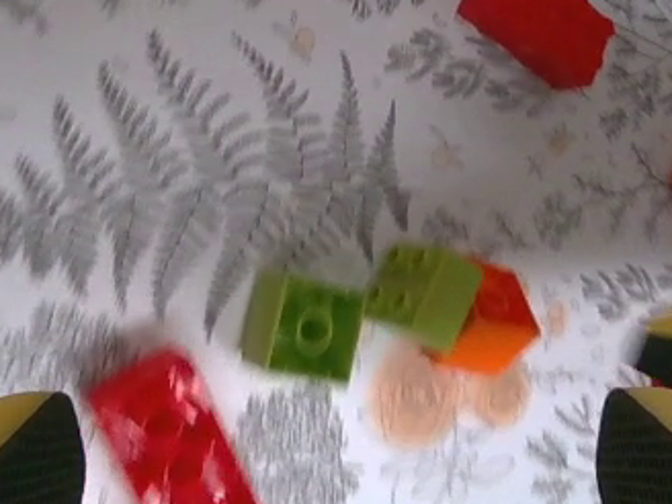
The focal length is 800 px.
[request] For a robot that picked up the green brick @ (304, 322), which way would it carry it to reach the long red brick @ (175, 468), left or right in the frame?
1. left 2. right
[reply] 1.
[request] The long red brick @ (175, 468) stays where it is. Does the green brick @ (304, 322) need to move up or down in the image to get there?
1. up 2. down
[reply] 2.
